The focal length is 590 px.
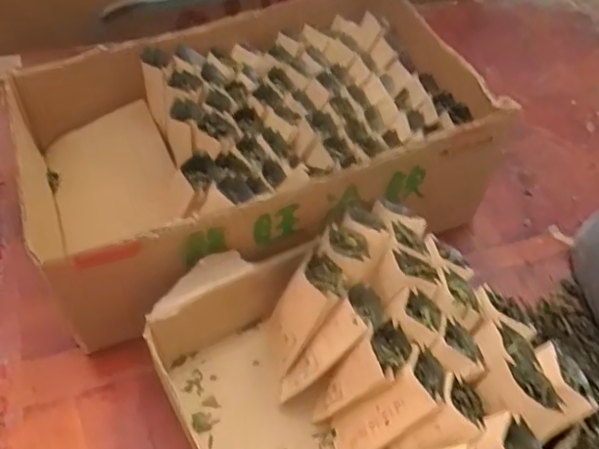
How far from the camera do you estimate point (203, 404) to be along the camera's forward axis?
17.98 inches

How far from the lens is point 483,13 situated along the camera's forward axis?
2.702ft

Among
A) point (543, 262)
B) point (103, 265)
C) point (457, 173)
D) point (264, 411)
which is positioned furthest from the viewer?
point (543, 262)

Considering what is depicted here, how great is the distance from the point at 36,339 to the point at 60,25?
0.843 metres

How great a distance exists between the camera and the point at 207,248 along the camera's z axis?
437 millimetres

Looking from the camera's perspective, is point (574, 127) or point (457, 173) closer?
point (457, 173)

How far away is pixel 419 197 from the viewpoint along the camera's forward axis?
1.671 ft

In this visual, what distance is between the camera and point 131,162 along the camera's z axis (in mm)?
606

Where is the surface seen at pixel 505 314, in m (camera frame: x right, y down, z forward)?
(0.143, 0.062, 0.407)

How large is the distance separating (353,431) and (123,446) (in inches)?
6.68

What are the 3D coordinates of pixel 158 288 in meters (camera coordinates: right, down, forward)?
(-0.108, 0.048, 0.454)

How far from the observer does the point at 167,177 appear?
619mm

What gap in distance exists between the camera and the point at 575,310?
51.6 cm

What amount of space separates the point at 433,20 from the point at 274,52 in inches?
13.17

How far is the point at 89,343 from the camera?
18.83 inches

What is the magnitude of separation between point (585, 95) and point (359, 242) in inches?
17.60

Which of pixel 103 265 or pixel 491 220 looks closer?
pixel 103 265

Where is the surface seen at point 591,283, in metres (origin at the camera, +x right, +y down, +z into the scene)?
(0.252, 0.050, 0.506)

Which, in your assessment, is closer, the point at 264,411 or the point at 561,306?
the point at 264,411

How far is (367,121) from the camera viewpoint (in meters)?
0.543

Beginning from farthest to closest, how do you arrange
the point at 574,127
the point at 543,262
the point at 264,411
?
the point at 574,127, the point at 543,262, the point at 264,411

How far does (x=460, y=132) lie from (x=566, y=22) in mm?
471

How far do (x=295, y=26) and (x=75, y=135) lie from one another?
24.7 centimetres
